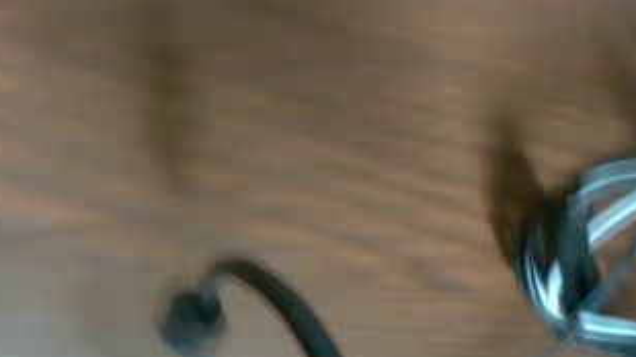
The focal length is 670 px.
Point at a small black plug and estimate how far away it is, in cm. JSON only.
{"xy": [193, 314], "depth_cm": 24.8}
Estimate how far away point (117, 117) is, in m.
0.241
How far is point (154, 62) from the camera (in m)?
0.246
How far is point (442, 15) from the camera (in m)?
0.285
